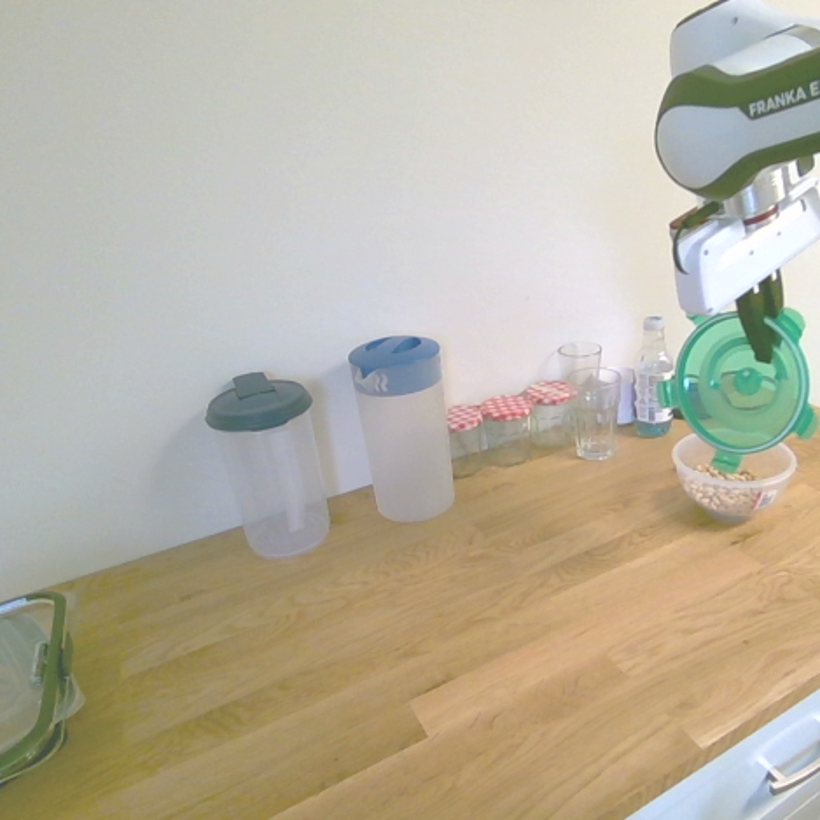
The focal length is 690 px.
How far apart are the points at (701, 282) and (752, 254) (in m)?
0.07
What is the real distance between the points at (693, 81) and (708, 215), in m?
0.17
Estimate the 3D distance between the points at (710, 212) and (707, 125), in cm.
16.5
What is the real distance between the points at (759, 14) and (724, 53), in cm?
3.7
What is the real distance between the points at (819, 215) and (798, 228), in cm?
3.4
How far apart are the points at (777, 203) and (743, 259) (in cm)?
6.0
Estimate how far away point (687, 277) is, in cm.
66.6
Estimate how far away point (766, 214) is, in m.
0.67
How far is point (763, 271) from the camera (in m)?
0.70
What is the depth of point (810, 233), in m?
0.72
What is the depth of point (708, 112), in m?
0.50
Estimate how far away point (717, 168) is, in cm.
51.8
